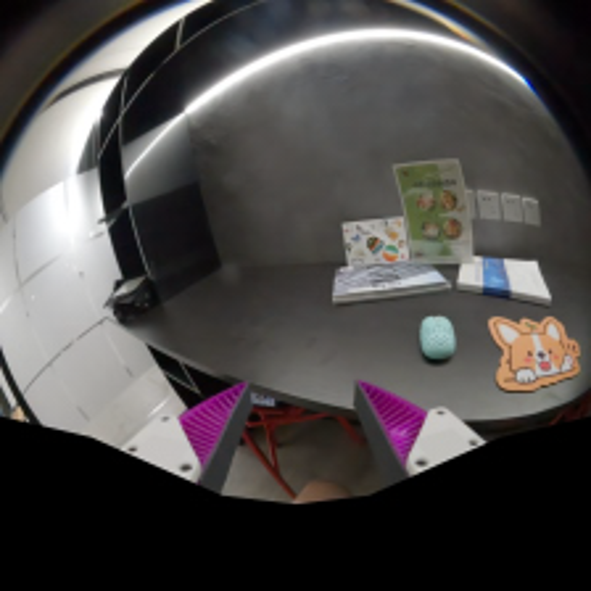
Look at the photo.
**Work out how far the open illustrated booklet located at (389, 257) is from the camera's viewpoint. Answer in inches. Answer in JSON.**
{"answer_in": 27.5}

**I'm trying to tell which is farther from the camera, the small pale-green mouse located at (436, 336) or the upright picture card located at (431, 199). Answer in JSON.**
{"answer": "upright picture card"}

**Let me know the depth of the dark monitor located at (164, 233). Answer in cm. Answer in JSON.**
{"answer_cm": 85.7}

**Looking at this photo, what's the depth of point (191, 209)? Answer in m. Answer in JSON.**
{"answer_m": 0.973}

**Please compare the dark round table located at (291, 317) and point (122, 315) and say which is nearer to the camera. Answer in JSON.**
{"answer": "dark round table located at (291, 317)"}

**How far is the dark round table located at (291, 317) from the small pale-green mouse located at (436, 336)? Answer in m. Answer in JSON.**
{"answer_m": 0.326}

